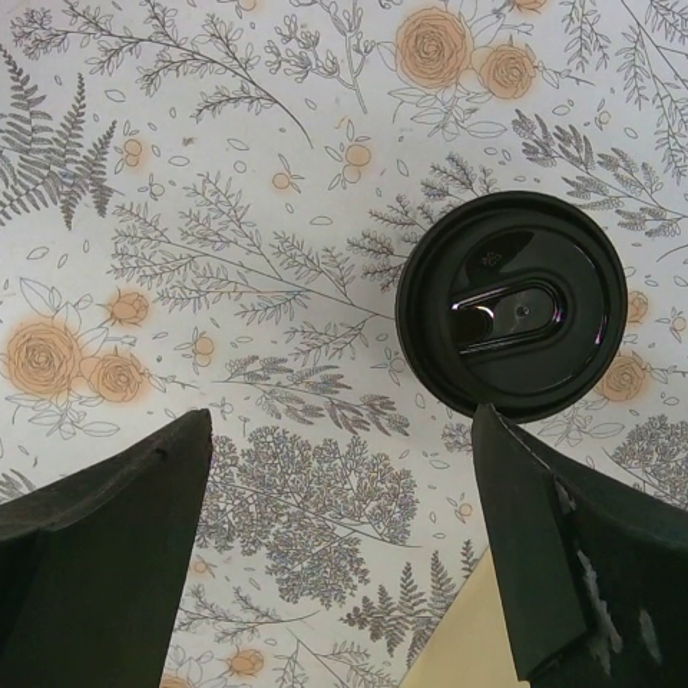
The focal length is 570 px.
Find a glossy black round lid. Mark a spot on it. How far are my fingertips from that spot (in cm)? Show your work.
Where the fingertips would meet: pixel (342, 422), depth ≈ 14.9 cm
Glossy black round lid: pixel (513, 290), depth ≈ 20.4 cm
Forward = object depth - fingertip depth = 20.4 - 14.9 = 5.5 cm
Right of the fingertips ≈ 6.2 cm
Down from the fingertips ≈ -4.1 cm
Total distance = √(forward² + right² + down²) = √(5.5² + 6.2² + (-4.1)²) = 9.2 cm
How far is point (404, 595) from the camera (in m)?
0.33
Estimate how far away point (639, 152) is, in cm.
29.7
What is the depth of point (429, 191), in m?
0.30
